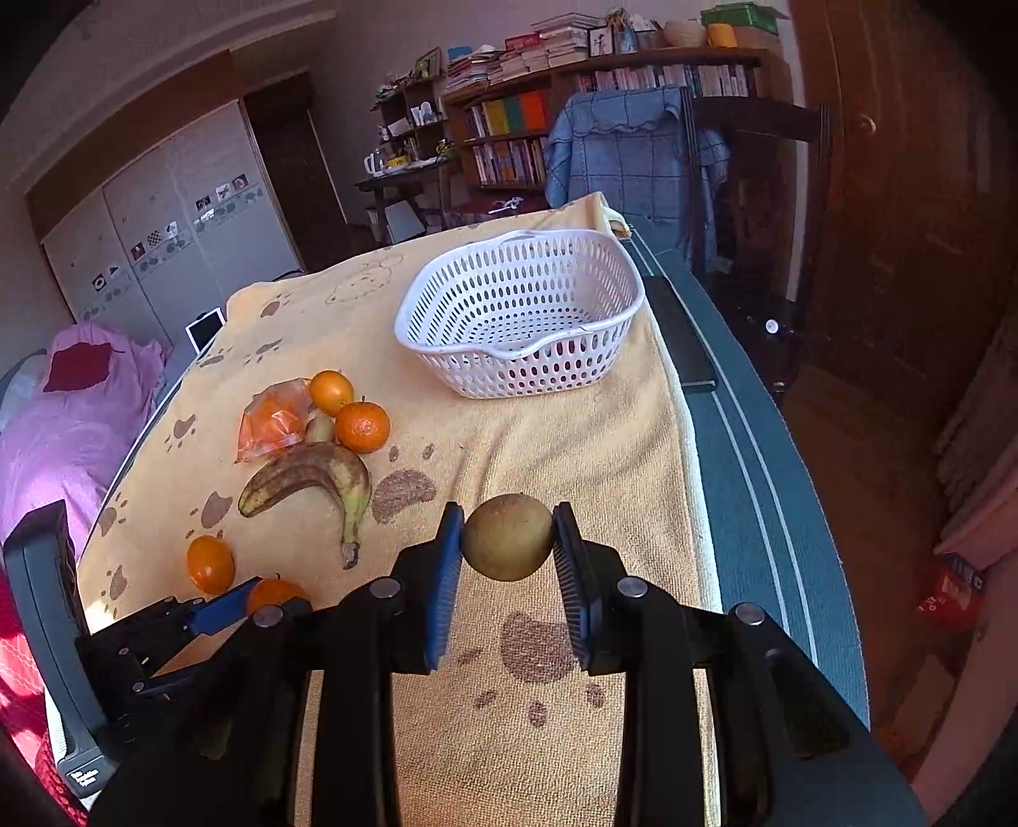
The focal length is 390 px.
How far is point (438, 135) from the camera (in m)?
2.083
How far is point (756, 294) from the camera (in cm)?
82.5
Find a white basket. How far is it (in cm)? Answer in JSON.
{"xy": [525, 311], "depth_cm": 35.4}
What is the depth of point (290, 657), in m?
0.060
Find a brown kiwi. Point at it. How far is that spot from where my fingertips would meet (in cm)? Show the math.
Where the fingertips would meet: at (508, 525), depth ≈ 12.9 cm
Brown kiwi: at (507, 535), depth ≈ 11.0 cm
Ahead = object depth - fingertip depth = 11.0 - 12.9 = -1.9 cm
Right of the fingertips ≈ 0.0 cm
Down from the fingertips ≈ -0.2 cm
Straight-line distance = √(ahead² + right² + down²) = √((-1.9)² + 0.0² + (-0.2)²) = 1.9 cm
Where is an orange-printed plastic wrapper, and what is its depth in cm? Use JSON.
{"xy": [273, 420], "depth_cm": 26.8}
